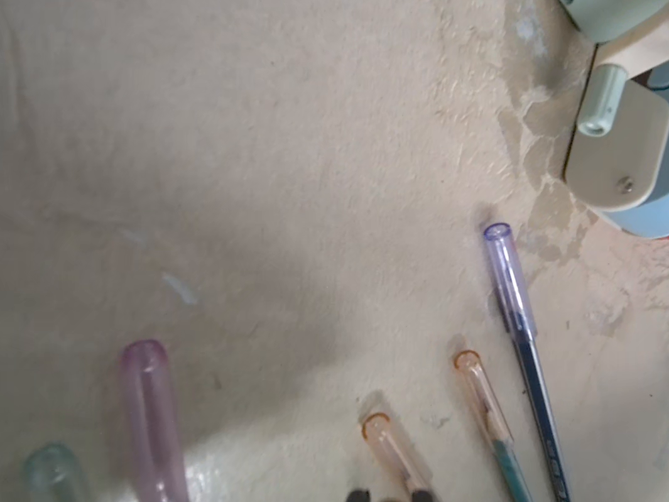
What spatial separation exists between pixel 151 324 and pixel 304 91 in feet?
0.201

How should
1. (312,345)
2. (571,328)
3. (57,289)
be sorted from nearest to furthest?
(57,289) < (312,345) < (571,328)

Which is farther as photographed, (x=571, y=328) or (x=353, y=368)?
(x=571, y=328)

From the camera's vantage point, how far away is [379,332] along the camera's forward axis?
0.416 ft

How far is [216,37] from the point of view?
9.7cm

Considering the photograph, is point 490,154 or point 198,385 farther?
point 490,154

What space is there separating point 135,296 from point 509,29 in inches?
5.32

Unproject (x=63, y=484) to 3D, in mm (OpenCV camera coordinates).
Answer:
(-54, 45, 92)

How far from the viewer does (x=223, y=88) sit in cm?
9.9

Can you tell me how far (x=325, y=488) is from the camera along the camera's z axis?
123mm

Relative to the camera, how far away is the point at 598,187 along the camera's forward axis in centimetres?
14.7

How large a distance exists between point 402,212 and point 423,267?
19mm

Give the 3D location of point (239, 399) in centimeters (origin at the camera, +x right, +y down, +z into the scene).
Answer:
(-2.3, 3.5, 10.8)

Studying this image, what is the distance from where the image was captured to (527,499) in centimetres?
17.2

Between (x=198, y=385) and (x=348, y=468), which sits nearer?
(x=198, y=385)

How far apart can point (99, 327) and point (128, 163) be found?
0.103ft

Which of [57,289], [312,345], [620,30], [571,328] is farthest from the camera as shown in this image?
[571,328]

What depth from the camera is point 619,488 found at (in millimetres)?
235

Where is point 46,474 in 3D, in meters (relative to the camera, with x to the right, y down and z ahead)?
(-0.055, 0.041, 0.090)

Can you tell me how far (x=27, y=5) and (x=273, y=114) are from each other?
0.146 feet

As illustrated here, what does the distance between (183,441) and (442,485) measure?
98 millimetres

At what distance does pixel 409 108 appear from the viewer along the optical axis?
12.3cm

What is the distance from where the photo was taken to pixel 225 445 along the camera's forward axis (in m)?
0.107
